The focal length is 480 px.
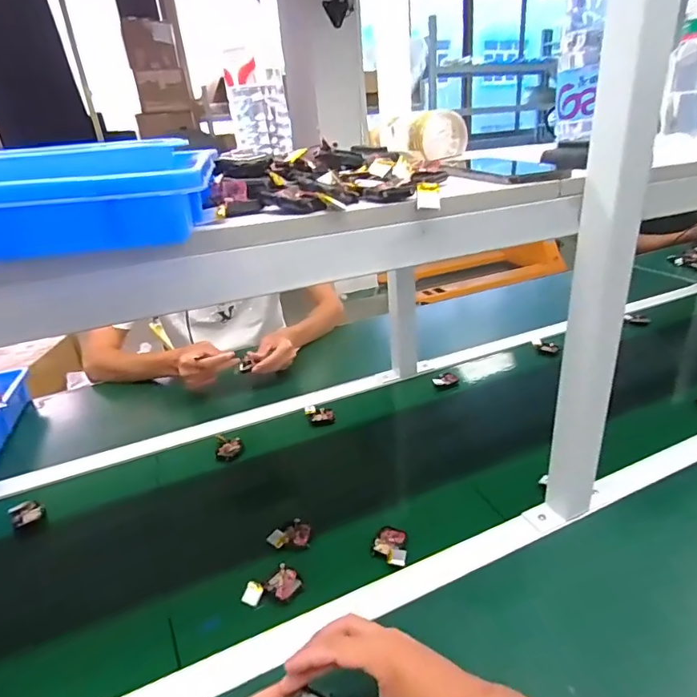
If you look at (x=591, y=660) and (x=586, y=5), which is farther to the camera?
(x=591, y=660)

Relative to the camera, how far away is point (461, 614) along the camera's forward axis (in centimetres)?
71.2

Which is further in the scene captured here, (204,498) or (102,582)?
(204,498)

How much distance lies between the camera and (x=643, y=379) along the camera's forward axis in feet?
3.915

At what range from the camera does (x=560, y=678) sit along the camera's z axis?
0.636m

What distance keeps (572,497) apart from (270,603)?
1.246ft

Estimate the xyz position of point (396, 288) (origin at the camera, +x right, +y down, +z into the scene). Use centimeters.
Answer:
(9.0, -10.9, 87.2)

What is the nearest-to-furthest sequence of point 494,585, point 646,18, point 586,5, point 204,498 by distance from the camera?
point 646,18 < point 586,5 < point 494,585 < point 204,498

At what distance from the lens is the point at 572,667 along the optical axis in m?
0.630

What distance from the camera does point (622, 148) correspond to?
1.349 feet

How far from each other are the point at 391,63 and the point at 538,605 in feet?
2.708

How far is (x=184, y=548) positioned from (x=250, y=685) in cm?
36.9

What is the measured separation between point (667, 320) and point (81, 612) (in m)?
1.438

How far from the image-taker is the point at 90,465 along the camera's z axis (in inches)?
33.49

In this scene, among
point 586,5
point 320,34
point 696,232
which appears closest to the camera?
point 586,5

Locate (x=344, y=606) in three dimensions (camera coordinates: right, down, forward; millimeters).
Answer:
(-4, 316, 592)

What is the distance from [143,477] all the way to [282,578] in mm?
324

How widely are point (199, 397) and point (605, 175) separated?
840 mm

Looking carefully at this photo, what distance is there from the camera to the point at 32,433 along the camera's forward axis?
965 mm

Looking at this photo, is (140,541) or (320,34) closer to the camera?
(140,541)

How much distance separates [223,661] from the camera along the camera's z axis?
1.789ft

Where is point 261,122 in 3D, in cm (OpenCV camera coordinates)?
(-10.4, -27.4, 59.0)

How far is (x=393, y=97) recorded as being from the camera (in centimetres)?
75.1
